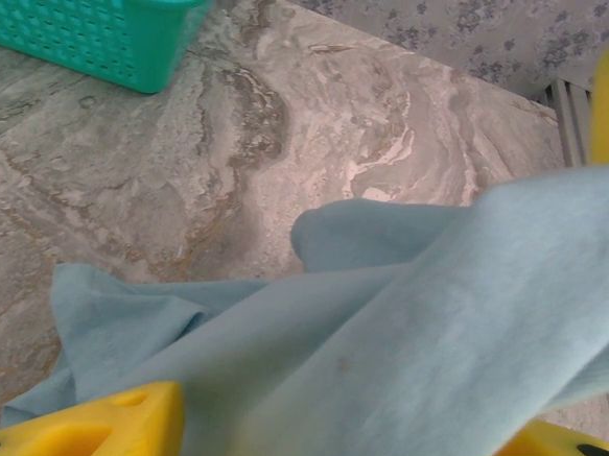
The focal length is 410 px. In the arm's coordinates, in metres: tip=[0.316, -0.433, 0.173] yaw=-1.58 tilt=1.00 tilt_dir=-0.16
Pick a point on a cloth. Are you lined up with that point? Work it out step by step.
Cloth: at (411, 345)
Spot straight below the gripper: (285, 405)
Error right in the image ≈ 0.010 m
Error up in the image ≈ 0.001 m
Image right, in the arm's axes = (cos(yaw), sin(yaw)) = (cos(-1.58), sin(-1.58)) = (-0.009, -1.000)
Image up, in the arm's axes = (-sin(yaw), cos(yaw)) = (1.000, -0.009)
Move = error right · image right + error up · image up = 0.010 · (-0.009, -1.000) + 0.001 · (1.000, -0.009) = (0.001, -0.010) m
Goal = tip + move = (0.316, -0.433) + (0.001, -0.010) = (0.317, -0.443) m
Distance to move = √(0.001² + (-0.010)²) = 0.010 m
Lined up (within 0.02 m)? 0.010 < 0.02, so yes
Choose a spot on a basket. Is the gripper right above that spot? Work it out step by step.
Basket: at (77, 36)
Spot straight below the gripper: (285, 405)
Error right in the image ≈ -0.122 m
Error up in the image ≈ 0.248 m
Image right, in the arm's axes = (cos(yaw), sin(yaw)) = (cos(-1.58), sin(-1.58)) = (-0.009, -1.000)
Image up, in the arm's axes = (-sin(yaw), cos(yaw)) = (1.000, -0.009)
Move = error right · image right + error up · image up = -0.122 · (-0.009, -1.000) + 0.248 · (1.000, -0.009) = (0.249, 0.120) m
Goal = tip + move = (0.316, -0.433) + (0.249, 0.120) = (0.565, -0.313) m
Distance to move = √(0.249² + 0.120²) = 0.276 m
Lined up (within 0.02 m)? 0.276 ≥ 0.02, so no
